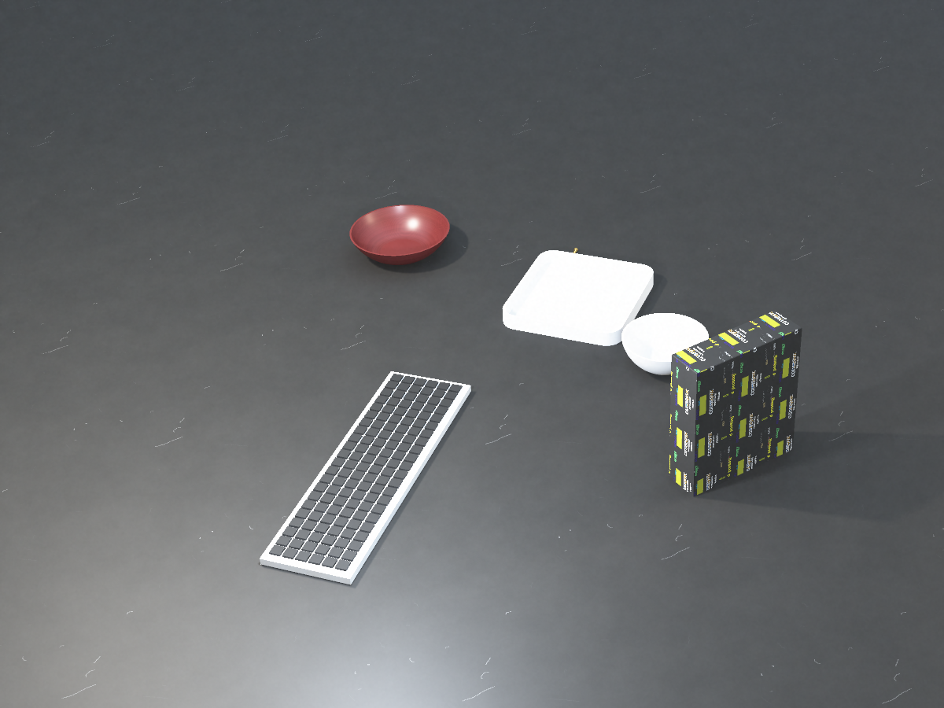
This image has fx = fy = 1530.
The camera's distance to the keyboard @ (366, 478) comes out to 2.1 m.
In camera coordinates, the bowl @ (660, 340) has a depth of 2.3 m.
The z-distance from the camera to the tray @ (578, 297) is 2.5 m.
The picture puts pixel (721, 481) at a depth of 2.1 m.
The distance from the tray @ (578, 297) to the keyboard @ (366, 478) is 0.6 m.
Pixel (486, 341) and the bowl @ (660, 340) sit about 0.3 m from each other.
